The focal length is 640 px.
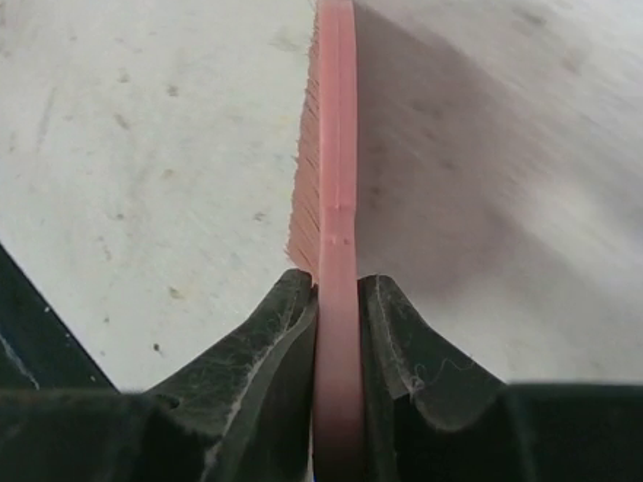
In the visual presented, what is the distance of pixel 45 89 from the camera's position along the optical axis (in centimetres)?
37.4

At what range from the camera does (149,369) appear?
38.1 cm

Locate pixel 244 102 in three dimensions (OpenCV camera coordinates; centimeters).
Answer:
(-3.5, -6.3, 28.7)

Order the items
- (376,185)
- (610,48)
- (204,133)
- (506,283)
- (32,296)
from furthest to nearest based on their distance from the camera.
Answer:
(32,296) → (204,133) → (376,185) → (506,283) → (610,48)

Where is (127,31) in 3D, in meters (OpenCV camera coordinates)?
(-0.099, -0.107, 0.322)

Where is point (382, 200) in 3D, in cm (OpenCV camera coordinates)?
(2.5, -1.7, 25.7)

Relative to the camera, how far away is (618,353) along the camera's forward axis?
0.217 metres

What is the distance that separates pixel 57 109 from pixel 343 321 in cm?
31.2

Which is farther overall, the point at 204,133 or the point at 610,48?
the point at 204,133

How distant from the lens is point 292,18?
261 mm

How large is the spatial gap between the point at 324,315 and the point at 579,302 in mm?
135

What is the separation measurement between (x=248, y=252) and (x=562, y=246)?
0.492 feet

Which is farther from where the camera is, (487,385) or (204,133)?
(204,133)

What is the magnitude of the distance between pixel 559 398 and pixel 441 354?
0.060 meters

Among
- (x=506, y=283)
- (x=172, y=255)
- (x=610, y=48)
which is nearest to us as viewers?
(x=610, y=48)

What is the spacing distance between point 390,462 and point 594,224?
6.55 inches

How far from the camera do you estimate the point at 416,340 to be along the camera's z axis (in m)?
0.098

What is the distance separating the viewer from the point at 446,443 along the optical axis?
44 millimetres

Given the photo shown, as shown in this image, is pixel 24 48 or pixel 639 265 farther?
pixel 24 48

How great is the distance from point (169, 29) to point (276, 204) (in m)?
0.101

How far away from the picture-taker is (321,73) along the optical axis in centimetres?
16.3

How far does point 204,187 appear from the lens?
1.038 feet

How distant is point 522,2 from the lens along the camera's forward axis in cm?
20.5
